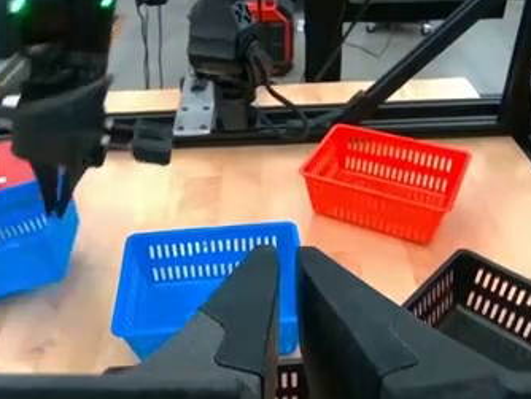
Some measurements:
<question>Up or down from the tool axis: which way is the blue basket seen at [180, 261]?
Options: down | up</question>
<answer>down</answer>
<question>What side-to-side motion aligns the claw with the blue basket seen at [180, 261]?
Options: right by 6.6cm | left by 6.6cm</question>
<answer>left by 6.6cm</answer>
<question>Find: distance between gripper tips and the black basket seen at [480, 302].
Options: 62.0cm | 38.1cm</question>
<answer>38.1cm</answer>
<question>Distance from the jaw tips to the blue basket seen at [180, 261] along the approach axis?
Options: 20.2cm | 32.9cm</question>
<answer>32.9cm</answer>
